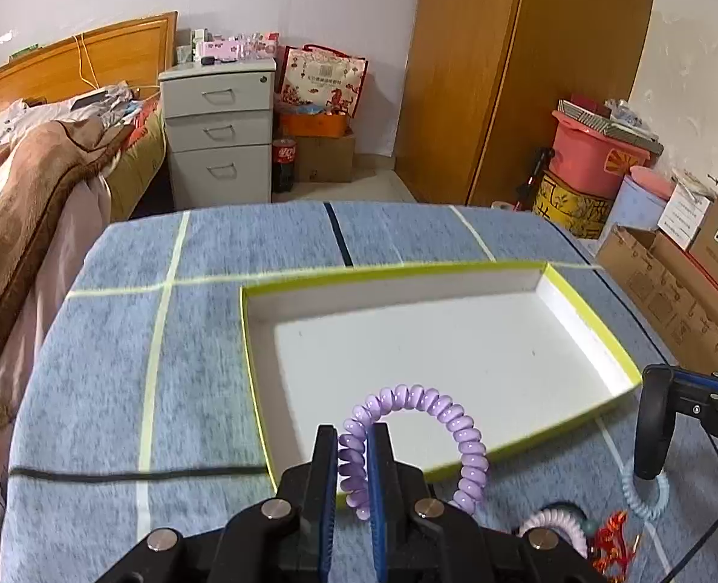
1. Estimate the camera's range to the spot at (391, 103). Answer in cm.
166.9 cm.
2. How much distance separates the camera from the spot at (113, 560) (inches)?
I'd estimate 4.6 in.
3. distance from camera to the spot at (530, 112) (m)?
0.961 m or so.
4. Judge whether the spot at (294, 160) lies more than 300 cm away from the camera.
No.
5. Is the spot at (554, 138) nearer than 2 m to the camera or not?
Yes.
